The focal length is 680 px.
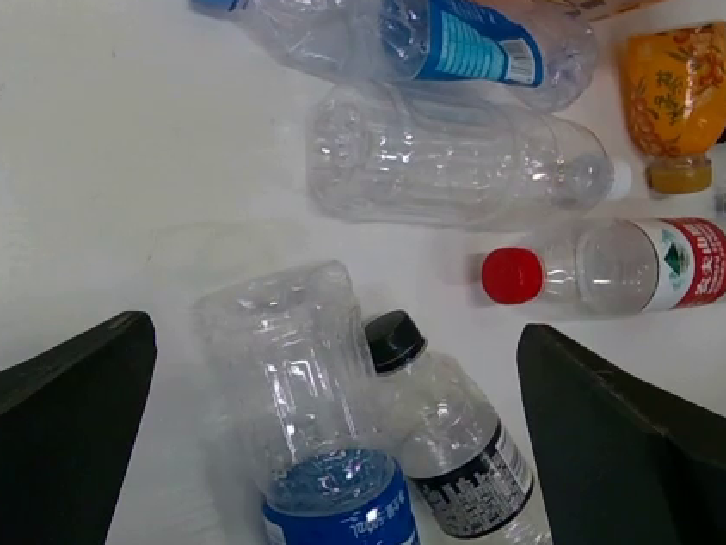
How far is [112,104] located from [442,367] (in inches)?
7.59

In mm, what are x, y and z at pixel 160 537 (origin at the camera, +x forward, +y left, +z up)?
(289, 86, -113)

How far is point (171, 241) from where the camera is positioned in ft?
0.975

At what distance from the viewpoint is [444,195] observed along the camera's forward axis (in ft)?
1.152

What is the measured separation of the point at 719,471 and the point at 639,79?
45.7 cm

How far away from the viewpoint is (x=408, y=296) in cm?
37.0

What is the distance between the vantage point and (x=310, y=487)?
273 mm

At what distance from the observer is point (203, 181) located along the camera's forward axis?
306 millimetres

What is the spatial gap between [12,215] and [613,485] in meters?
0.245

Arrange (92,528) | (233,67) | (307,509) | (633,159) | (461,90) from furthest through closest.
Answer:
(633,159) → (461,90) → (233,67) → (307,509) → (92,528)

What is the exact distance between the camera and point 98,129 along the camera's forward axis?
281 mm

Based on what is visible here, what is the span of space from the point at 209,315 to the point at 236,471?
73mm

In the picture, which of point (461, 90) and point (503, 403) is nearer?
point (461, 90)

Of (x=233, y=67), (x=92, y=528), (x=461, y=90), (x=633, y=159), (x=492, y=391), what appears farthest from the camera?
(x=633, y=159)

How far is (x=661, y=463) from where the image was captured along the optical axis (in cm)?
7.8

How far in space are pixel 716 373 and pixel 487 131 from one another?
33.6cm

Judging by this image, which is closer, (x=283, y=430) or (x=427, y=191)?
(x=283, y=430)

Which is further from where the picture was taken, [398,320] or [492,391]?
[492,391]

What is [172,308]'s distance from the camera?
0.296 metres

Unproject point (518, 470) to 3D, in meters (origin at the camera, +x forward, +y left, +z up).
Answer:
(0.337, -0.077, -0.098)

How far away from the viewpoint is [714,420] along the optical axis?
0.088 metres

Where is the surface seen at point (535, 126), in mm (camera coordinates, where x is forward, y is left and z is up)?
(364, -93, 79)

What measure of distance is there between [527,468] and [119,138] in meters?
0.251
